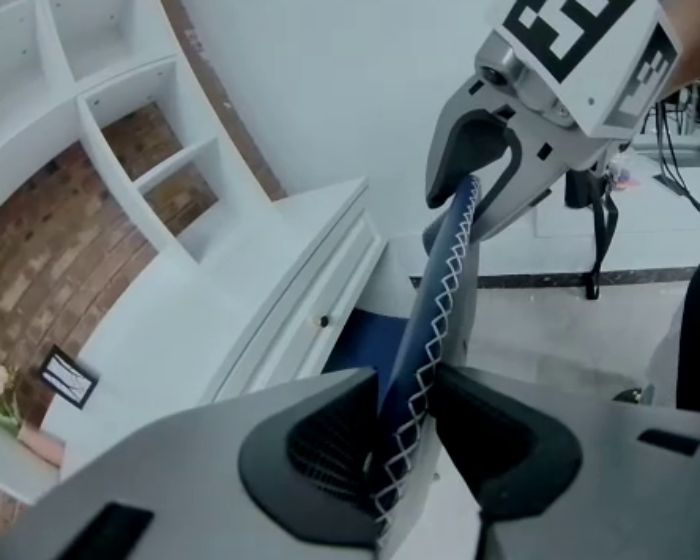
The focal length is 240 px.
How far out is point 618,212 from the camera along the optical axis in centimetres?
43.3

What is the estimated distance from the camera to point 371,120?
65.9 cm

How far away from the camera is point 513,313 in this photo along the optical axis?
2.714 ft

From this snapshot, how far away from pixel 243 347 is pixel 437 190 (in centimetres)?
28.8

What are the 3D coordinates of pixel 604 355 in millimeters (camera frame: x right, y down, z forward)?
(860, 303, 529)

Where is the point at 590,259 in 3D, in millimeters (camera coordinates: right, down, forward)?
(882, -54, 604)

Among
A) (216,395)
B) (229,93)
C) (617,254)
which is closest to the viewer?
(216,395)

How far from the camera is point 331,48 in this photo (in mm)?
525

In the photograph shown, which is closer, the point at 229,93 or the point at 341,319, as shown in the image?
the point at 341,319

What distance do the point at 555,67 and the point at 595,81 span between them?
17 millimetres

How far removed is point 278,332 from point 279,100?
845mm

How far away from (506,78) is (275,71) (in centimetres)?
92.6

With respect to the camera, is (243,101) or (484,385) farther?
(243,101)

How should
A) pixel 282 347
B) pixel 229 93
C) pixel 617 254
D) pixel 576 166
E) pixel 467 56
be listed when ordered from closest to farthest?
pixel 576 166 < pixel 282 347 < pixel 467 56 < pixel 617 254 < pixel 229 93

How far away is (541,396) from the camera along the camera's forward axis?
60mm

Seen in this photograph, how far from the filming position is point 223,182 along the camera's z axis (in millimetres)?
697

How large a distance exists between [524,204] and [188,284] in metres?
0.640

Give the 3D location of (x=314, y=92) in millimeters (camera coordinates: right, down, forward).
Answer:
(-146, -615, 665)

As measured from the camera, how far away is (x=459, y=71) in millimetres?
429

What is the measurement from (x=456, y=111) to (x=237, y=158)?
0.659 metres

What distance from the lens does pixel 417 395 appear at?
102mm

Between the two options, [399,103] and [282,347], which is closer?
[282,347]

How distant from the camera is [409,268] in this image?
3.627ft
